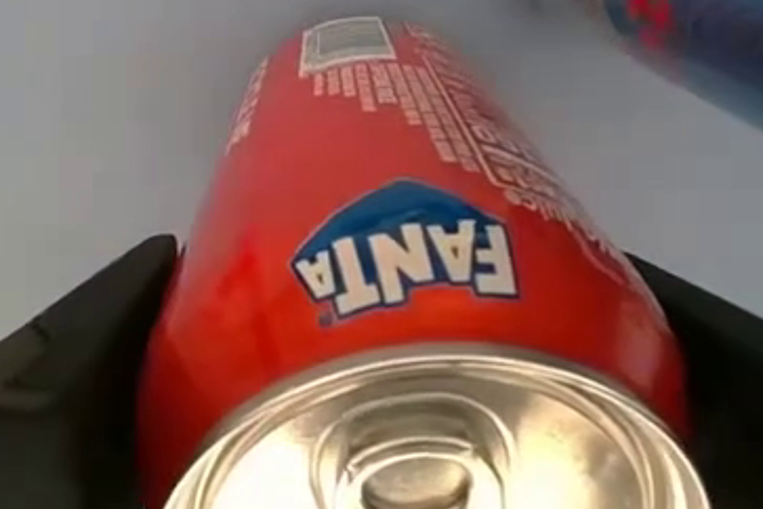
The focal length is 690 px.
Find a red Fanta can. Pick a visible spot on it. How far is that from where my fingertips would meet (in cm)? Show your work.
Where the fingertips would meet: at (401, 283), depth ~ 10.9 cm
Red Fanta can: at (415, 373), depth ~ 6.1 cm
Forward = object depth - fingertip depth = 6.1 - 10.9 = -4.8 cm
Right of the fingertips ~ -0.3 cm
Down from the fingertips ~ 0.0 cm
Straight-line distance = sqrt(forward**2 + right**2 + down**2) = sqrt((-4.8)**2 + (-0.3)**2 + 0.0**2) = 4.8 cm
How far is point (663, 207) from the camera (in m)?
0.186
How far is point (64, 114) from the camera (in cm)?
17.2
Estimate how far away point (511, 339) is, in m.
0.061
